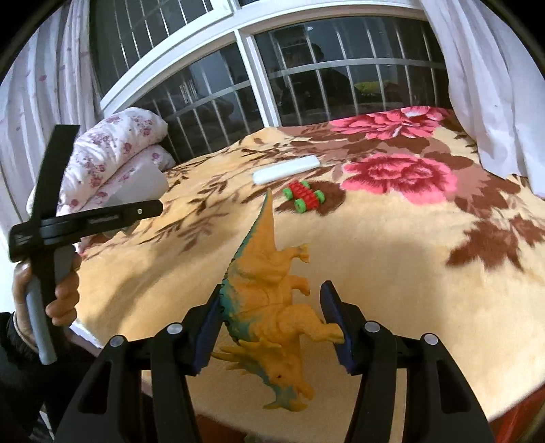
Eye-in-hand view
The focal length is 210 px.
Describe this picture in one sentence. A black gripper is over a bed with a flowered cover, with a few small objects on it, curtained windows behind and a person's hand holding another black gripper at the left.
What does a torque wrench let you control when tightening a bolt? How much torque is applied.
Which object, the yellow floral blanket at (392, 256) or the orange toy dinosaur at (269, 290), has more distance to the camera? yellow floral blanket
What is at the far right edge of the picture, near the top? A white curtain.
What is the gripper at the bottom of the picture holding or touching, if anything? It has an orange toy dinosaur between its black fingers.
